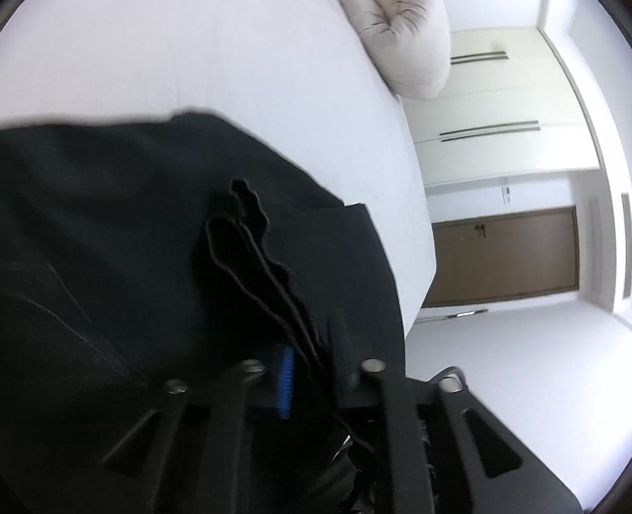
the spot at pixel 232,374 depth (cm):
7
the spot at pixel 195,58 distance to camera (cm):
12
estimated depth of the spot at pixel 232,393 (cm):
6
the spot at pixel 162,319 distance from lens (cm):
10
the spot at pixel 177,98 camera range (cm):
12
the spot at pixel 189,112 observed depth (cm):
12
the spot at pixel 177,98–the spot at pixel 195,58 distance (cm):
4
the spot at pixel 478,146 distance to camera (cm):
203
